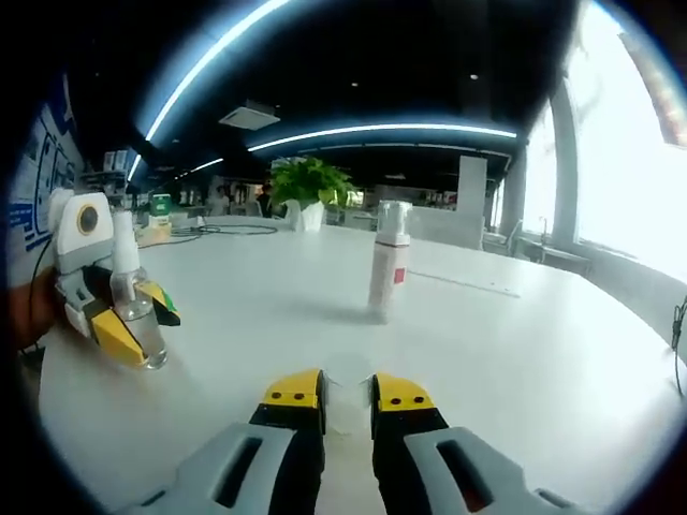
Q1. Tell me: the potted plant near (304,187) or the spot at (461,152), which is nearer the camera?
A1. the potted plant near (304,187)

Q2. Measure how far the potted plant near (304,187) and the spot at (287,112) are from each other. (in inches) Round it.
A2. 135 inches

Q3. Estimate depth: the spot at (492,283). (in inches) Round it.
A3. 16 inches

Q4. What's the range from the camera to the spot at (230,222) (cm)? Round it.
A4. 113 centimeters

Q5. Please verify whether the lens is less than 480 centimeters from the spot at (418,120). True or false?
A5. true

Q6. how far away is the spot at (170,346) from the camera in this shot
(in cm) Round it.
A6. 13 centimeters

